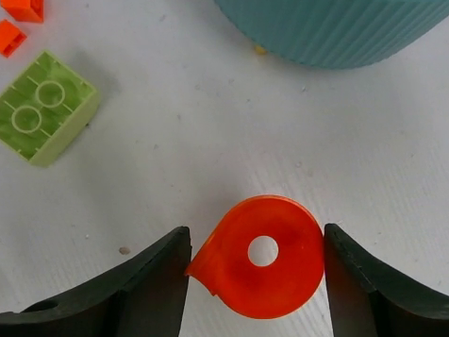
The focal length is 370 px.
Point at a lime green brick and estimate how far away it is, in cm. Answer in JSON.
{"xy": [39, 114], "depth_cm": 17.7}
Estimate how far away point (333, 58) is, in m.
0.19
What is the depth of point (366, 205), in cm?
22.5
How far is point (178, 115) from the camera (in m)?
0.21
